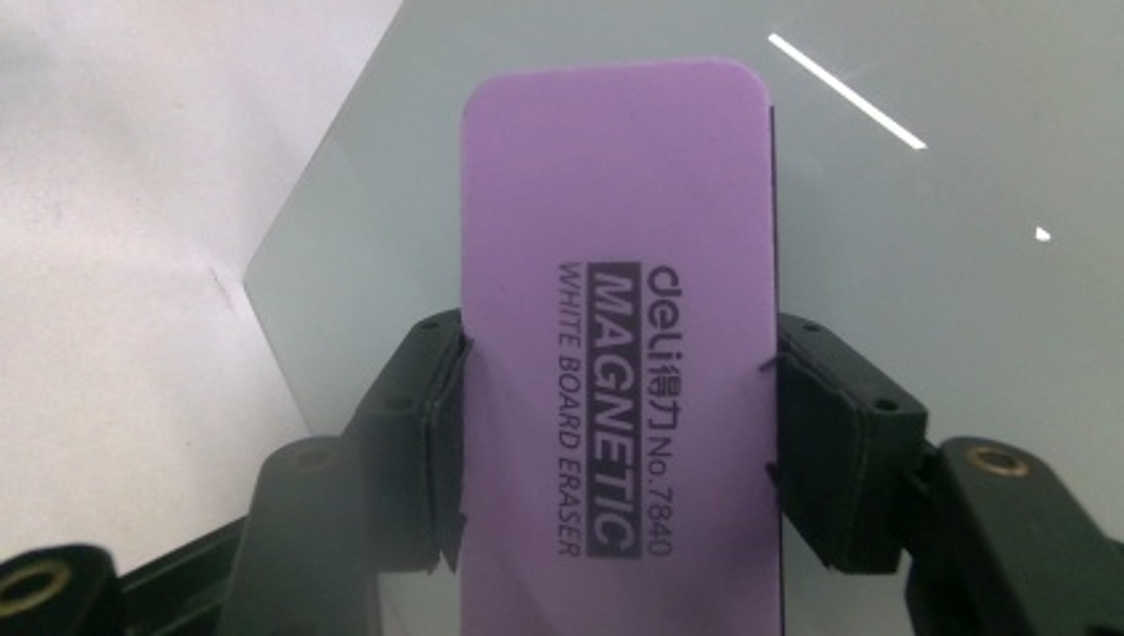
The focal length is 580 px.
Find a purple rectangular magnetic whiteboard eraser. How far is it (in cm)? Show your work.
Location: (621, 547)
Edges: (475, 348), (775, 348)
Span in the image = 775 - 475 = 300 px
Real span ≈ 4.1 cm
Distance = focal length × real span / span in the image = 580 × 4.1 / 300 = 7.9 cm
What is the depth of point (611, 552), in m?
0.08
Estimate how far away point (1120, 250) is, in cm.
8.7
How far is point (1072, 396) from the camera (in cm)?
9.1
